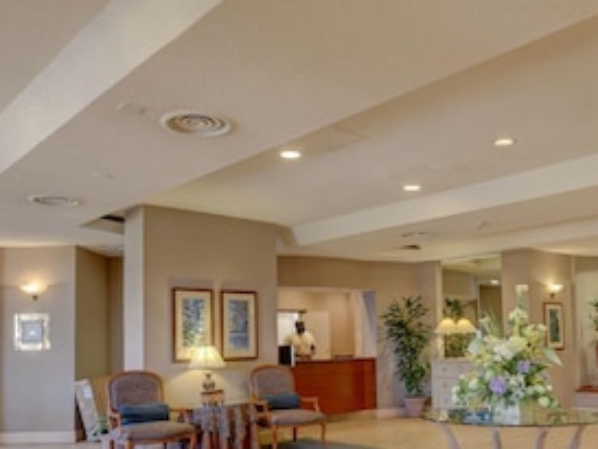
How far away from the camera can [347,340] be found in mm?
13420

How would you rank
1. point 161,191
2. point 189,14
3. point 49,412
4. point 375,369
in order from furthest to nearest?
point 375,369
point 49,412
point 161,191
point 189,14

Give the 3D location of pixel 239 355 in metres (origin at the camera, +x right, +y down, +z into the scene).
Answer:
(-0.75, 1.74, 8.26)

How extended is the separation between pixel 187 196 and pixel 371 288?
5.13m

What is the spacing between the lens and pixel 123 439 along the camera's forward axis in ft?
21.6

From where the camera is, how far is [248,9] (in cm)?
302

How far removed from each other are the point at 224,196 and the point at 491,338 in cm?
373

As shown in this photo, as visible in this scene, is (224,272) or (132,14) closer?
(132,14)

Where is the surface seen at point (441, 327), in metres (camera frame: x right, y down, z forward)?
(2.63, 1.91, 11.29)

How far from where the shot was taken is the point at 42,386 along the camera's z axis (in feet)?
31.1

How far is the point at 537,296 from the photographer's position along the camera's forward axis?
10.5 metres

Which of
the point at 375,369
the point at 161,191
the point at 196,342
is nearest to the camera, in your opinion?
the point at 161,191

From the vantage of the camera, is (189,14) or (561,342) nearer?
(189,14)

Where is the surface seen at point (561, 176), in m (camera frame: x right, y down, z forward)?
(2.66, -0.47, 6.25)

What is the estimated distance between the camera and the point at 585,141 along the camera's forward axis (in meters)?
5.55

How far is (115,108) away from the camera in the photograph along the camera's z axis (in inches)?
166

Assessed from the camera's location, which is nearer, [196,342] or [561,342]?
[196,342]

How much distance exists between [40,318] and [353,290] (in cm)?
516

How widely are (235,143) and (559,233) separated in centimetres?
599

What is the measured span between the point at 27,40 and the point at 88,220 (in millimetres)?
3990

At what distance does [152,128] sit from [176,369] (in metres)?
3.88

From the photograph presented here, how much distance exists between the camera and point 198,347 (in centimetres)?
756

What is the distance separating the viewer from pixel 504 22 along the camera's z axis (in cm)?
309
